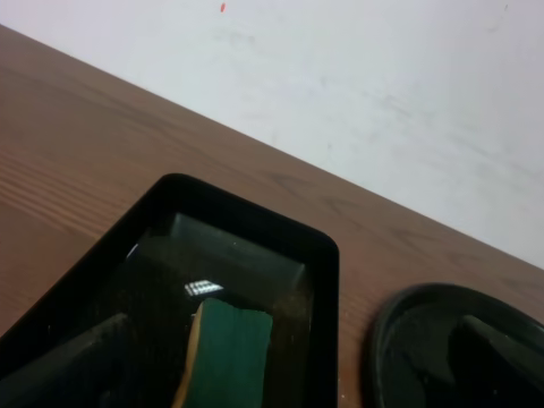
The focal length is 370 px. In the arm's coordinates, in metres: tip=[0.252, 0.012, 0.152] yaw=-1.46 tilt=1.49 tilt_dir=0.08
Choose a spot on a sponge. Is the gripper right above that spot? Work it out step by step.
Sponge: at (221, 383)
Where the gripper would land: below the picture
Error right in the picture ~ 0.012 m
Error up in the picture ~ 0.069 m
Picture right, in the arm's axes = (cos(yaw), sin(yaw)) = (cos(-1.46), sin(-1.46)) = (0.111, -0.994)
Picture up, in the arm's axes = (-sin(yaw), cos(yaw)) = (0.994, 0.111)
Move = error right * picture right + error up * picture up = 0.012 * (0.111, -0.994) + 0.069 * (0.994, 0.111) = (0.070, -0.004) m
Goal = tip + move = (0.252, 0.012) + (0.070, -0.004) = (0.322, 0.008) m
Distance to move = sqrt(0.070**2 + (-0.004)**2) = 0.070 m
Lined up (within 0.02 m)? 0.070 >= 0.02, so no
